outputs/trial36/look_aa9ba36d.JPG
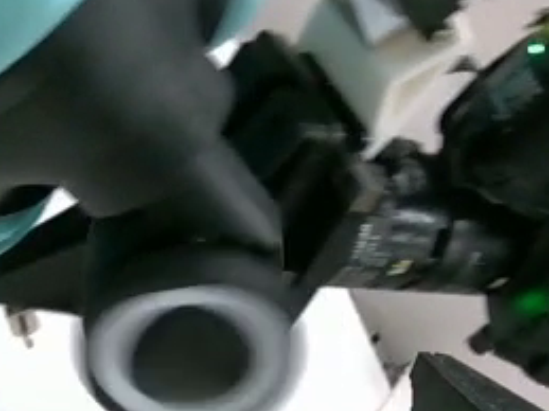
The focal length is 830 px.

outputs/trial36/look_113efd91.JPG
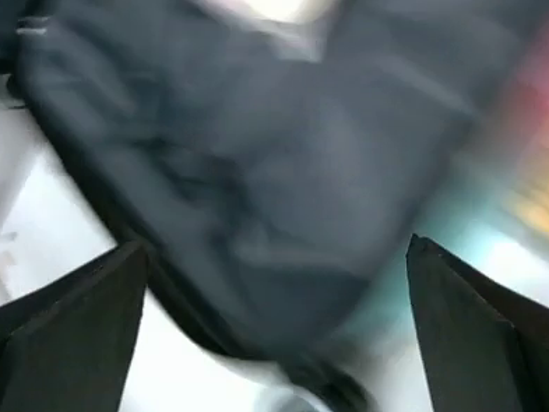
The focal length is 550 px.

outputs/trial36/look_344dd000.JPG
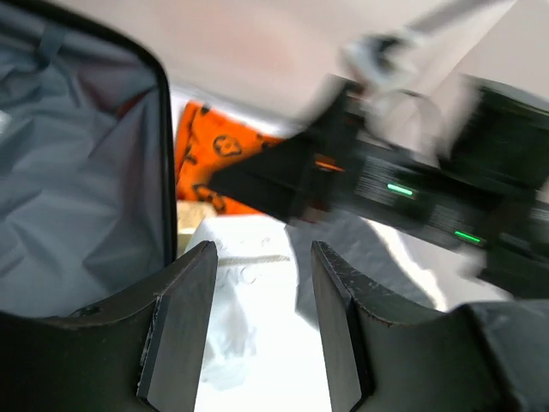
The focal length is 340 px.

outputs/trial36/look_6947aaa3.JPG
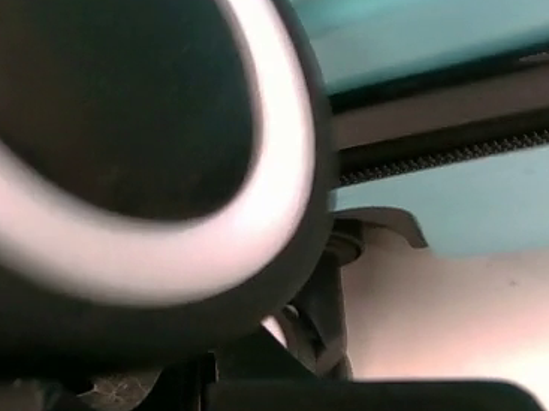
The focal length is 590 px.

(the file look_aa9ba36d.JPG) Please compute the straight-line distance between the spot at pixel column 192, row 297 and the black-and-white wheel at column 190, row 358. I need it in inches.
roughly 0.8 inches

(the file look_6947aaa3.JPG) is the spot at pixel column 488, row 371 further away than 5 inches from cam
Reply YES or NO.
YES

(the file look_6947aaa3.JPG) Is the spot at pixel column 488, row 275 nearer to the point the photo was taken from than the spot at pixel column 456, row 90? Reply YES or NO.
NO

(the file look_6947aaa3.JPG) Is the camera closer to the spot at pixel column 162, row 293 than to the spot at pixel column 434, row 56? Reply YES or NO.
YES

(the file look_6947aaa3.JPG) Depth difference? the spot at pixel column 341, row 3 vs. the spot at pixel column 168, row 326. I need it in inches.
My estimate is 2.6 inches.

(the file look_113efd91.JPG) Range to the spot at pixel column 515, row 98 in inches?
Approximately 10.6 inches.

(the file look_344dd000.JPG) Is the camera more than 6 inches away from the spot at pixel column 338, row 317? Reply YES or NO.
NO

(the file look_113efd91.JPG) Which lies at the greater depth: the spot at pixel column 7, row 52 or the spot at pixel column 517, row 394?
The spot at pixel column 7, row 52, by depth.

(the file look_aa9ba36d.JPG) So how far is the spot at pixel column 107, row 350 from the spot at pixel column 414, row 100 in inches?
Close to 5.1 inches.

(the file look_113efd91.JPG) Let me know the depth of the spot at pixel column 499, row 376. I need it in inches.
I'd estimate 3.2 inches.

